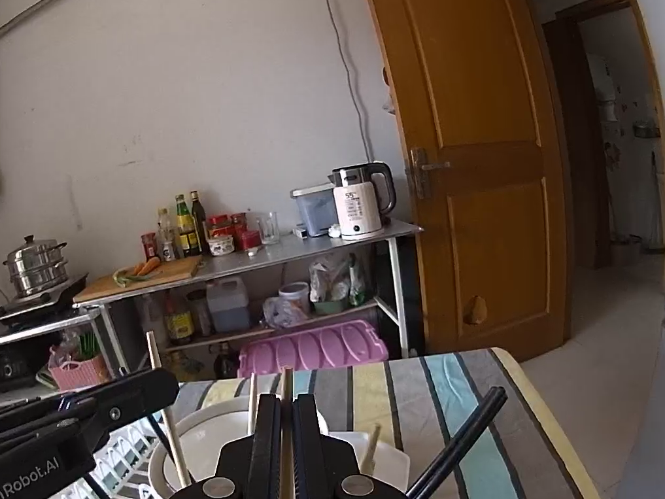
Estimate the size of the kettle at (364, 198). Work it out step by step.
Actual size ≈ 23.2 cm
Edge pixels: (357, 164), (373, 233)
Size in pixels = √((373 − 357)² + (233 − 164)²) = 71 px
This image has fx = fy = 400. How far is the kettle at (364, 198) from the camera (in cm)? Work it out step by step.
Depth = focal length × actual size ÷ size in pixels = 400 × 23.2 ÷ 71 = 130.7 cm
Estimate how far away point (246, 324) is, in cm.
164.5
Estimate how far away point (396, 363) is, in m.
0.545
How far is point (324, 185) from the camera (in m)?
1.439
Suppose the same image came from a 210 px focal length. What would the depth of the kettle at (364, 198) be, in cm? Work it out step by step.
Depth = focal length × actual size ÷ size in pixels = 210 × 23.2 ÷ 71 = 68.6 cm
